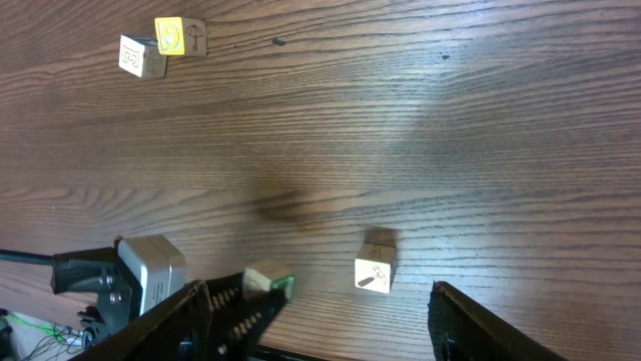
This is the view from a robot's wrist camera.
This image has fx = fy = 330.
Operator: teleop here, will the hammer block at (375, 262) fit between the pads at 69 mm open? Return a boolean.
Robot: true
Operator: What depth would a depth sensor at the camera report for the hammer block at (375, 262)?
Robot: 271 mm
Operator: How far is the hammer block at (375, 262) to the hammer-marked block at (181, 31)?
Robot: 252 mm
